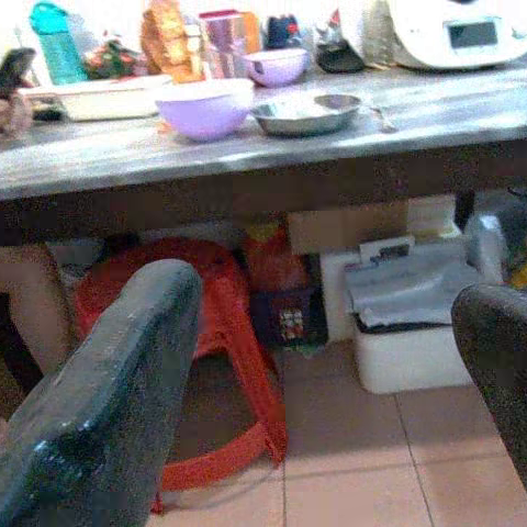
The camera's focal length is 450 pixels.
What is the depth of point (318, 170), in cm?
56.1
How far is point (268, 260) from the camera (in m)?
1.202
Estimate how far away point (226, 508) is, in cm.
91.2
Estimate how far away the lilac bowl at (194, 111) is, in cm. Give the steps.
Physical size: about 12.1 cm
Opposite edges: (162, 116), (251, 104)
Size in pixels = sqrt((251 - 162)^2 + (116 - 104)^2) = 90 px
Distance = focal length * physical size / size in pixels = 450 * 12.1 / 90 = 60.5 cm
